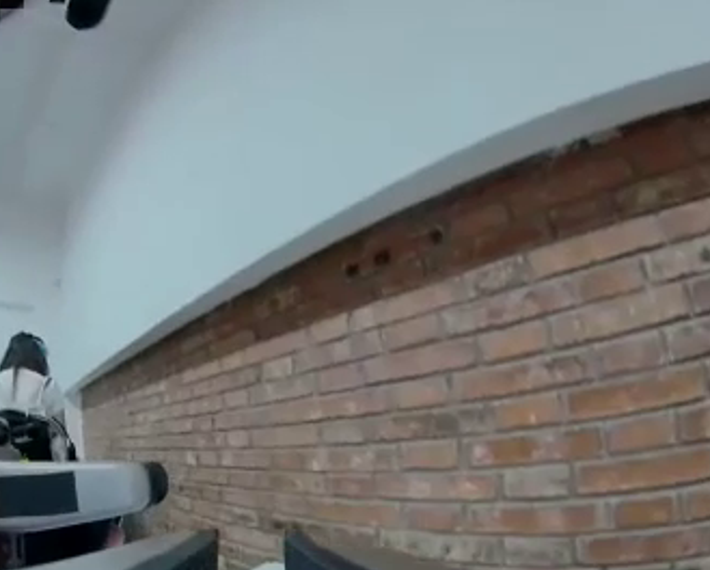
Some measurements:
Quick one: depth of point (370, 223), in cm? Leave out the unit.
74.1
What's the distance to point (96, 216) from the camera position, in cm? Leave out the unit.
167.7
Tell me whether point (162, 262) is closer to the camera than point (111, 398). (yes/no)
yes
Can you estimate how far point (111, 398) is from point (363, 212), in cm? Leave out the unit.
175.2
camera to point (326, 333) distance pls
(in cm) Leave out the unit.
79.0
Distance of point (270, 130) from the lens, in cm? Leave out the unit.
85.2
Please tell me the depth of point (363, 212) as seen from the camera. (in cm) Leave out the unit.
69.6
Length of the straight line joining point (270, 130) and point (370, 223), in cm? Leave out the unit.
38.5
